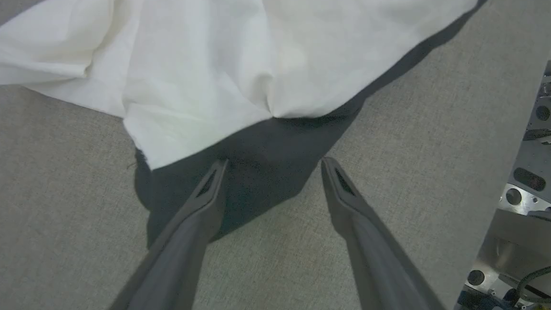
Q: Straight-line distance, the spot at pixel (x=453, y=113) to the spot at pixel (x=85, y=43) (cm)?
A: 26.4
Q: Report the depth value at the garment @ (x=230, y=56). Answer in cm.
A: 12.0
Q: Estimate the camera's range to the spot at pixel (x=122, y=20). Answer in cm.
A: 15.8
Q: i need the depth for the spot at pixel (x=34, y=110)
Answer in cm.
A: 16.6
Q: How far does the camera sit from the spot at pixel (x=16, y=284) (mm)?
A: 165
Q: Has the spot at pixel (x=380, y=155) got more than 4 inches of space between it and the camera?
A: Yes.
